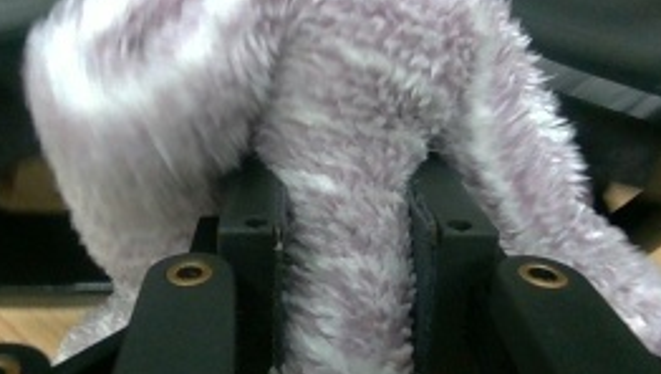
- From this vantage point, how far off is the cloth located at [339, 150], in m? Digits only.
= 0.086
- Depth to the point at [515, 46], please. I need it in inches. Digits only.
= 3.7
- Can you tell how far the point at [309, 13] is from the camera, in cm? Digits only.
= 8.0
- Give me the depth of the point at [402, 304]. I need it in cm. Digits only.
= 8.3
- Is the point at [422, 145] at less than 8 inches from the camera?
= Yes.
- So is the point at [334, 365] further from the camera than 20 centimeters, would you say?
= No.
